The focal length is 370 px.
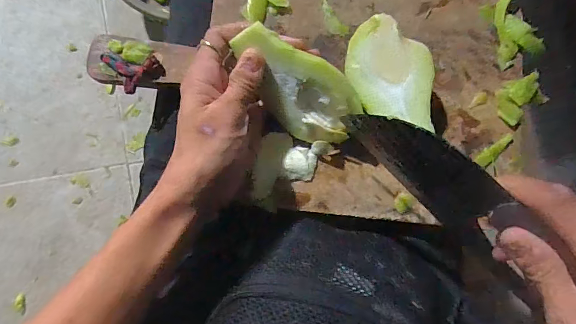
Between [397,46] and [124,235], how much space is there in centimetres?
25.1

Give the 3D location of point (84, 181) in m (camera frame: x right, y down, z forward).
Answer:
(-0.433, 0.042, 0.788)

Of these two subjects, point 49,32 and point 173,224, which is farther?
point 49,32

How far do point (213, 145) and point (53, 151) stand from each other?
70.8cm

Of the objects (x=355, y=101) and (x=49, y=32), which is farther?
(x=49, y=32)

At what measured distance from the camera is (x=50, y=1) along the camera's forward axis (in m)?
0.809

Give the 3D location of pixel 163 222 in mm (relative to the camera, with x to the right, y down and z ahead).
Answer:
(-84, 41, 252)

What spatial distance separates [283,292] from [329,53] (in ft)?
0.684

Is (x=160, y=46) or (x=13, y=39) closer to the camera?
(x=160, y=46)

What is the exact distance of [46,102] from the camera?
80.7 centimetres

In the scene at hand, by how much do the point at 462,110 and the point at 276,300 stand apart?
23.3 cm

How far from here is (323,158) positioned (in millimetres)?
322

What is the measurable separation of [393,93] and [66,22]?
81.2 cm

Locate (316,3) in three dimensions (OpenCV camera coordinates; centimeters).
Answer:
(2.6, -14.6, 34.1)

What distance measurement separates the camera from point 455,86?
339 millimetres

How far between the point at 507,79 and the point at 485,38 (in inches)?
1.70

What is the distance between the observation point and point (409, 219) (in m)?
0.324

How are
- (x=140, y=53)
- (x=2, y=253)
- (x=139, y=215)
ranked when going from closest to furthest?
(x=139, y=215), (x=140, y=53), (x=2, y=253)

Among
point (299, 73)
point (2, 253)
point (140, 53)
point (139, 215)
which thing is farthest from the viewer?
point (2, 253)

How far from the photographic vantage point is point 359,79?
31.3 centimetres

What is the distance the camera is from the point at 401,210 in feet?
1.061

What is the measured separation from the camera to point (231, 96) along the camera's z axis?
260 mm

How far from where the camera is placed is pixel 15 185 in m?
0.747
